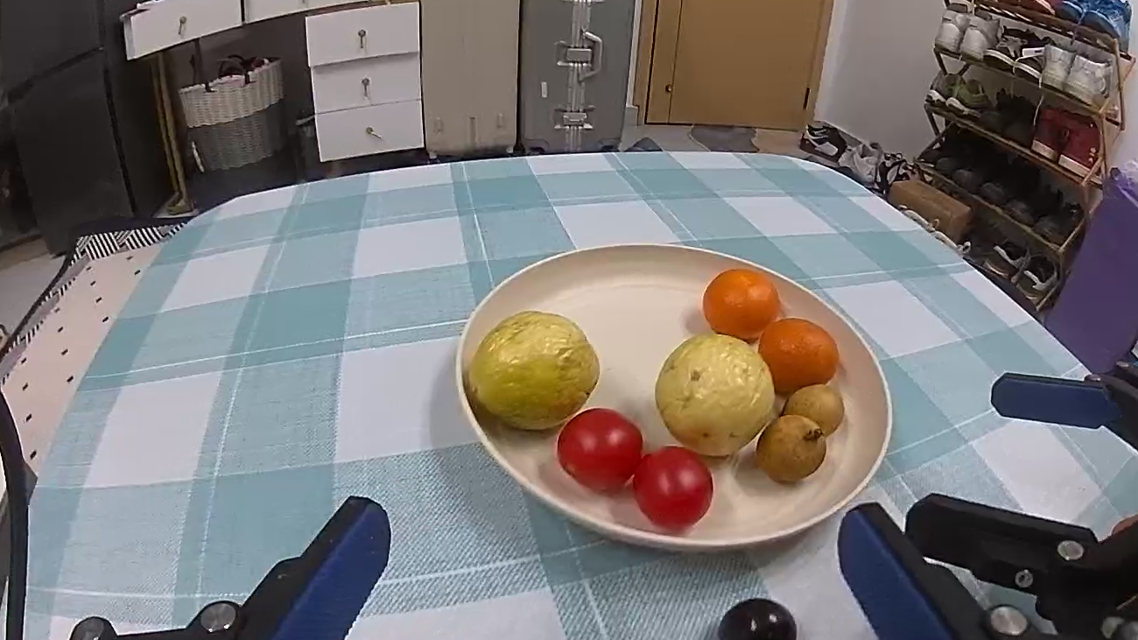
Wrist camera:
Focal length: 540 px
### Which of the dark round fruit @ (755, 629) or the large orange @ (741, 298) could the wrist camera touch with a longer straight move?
the large orange

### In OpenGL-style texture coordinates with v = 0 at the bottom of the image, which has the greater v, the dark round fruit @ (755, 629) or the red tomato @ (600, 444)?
the red tomato

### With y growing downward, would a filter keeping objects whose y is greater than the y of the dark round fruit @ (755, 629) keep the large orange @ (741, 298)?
no

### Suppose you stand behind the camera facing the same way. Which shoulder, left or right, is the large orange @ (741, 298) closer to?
right

